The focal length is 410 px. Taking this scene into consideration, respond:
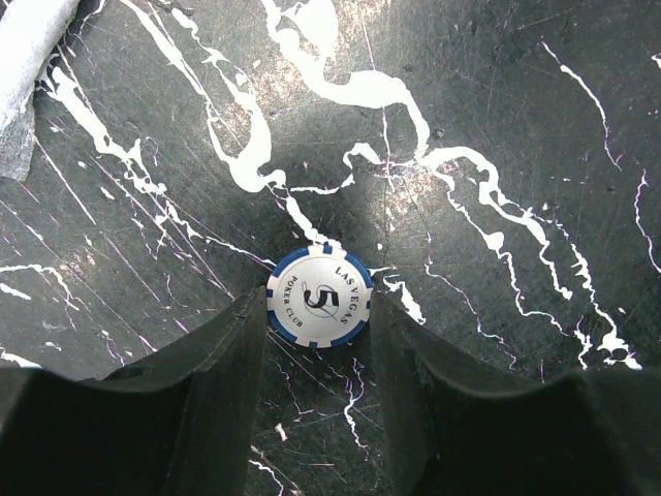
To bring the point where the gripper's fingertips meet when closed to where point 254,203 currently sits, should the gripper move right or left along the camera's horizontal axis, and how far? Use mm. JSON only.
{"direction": "left", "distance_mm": 22}

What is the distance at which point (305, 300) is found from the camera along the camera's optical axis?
0.477ft

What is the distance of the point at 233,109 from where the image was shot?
133 mm

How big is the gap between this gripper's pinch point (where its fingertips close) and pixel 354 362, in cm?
3.2

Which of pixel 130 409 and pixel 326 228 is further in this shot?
pixel 326 228

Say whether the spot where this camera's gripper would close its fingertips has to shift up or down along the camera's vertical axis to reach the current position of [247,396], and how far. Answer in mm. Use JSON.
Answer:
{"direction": "down", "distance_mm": 23}

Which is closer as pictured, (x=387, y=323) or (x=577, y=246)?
(x=387, y=323)

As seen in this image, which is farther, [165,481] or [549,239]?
[549,239]

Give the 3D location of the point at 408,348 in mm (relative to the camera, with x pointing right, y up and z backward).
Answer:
(19, -22, -90)

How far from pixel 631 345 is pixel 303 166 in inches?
6.02

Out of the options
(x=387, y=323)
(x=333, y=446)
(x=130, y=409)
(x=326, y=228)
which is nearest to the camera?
(x=130, y=409)

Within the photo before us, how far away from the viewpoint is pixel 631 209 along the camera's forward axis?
15.0 centimetres

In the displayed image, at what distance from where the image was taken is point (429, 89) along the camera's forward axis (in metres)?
0.135

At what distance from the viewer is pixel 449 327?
159mm

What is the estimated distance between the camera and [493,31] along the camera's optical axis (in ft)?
0.430

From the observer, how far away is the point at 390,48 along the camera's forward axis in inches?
5.15

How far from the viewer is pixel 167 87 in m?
0.131

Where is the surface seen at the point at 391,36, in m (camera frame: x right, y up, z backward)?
(0.022, 0.069, -0.130)

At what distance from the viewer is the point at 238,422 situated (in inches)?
4.12

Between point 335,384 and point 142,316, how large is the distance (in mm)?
79

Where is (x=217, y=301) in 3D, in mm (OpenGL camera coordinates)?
(-39, -19, -151)

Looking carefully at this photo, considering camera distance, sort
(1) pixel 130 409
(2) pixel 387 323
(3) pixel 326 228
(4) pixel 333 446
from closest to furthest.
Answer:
(1) pixel 130 409 → (2) pixel 387 323 → (3) pixel 326 228 → (4) pixel 333 446

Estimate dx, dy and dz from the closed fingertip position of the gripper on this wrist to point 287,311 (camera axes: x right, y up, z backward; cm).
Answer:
(-1.1, -0.4, 0.3)

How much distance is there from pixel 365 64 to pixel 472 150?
0.155 feet

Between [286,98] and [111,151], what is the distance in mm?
62

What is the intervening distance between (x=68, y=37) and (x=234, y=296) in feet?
0.325

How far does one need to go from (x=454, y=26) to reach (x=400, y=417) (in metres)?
0.120
